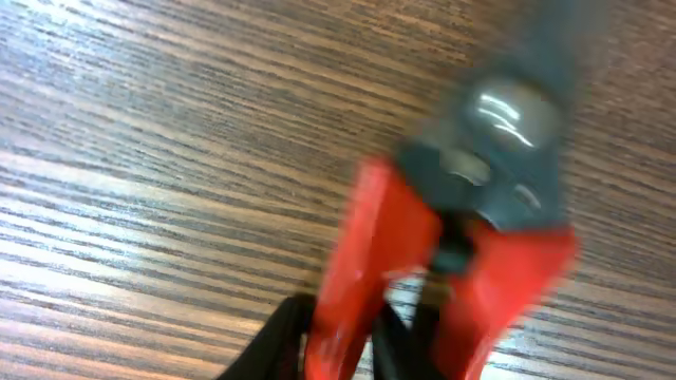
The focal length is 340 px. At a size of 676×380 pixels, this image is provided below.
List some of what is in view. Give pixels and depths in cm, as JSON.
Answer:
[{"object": "pliers", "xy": [370, 243], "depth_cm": 7.9}]

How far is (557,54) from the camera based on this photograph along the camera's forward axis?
7.9cm

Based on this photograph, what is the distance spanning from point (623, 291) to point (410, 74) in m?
0.087

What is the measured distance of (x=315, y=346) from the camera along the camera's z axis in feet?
0.285

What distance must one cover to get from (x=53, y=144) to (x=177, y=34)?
4.2cm

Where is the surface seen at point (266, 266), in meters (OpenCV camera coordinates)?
(-0.019, 0.021, 0.094)

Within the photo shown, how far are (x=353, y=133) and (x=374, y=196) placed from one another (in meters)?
0.017

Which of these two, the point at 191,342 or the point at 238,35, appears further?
the point at 191,342

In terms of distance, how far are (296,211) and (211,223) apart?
23 mm

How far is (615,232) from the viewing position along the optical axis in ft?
0.300

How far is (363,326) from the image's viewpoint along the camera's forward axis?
0.084 m

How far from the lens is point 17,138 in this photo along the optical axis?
3.30 inches

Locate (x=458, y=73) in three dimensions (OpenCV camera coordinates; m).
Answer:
(0.029, -0.027, 0.080)

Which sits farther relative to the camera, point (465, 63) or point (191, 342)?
point (191, 342)

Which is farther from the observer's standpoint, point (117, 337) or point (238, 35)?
point (117, 337)

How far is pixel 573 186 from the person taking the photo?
88mm

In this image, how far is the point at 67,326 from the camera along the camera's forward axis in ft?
0.325

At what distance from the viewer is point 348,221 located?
0.090 m
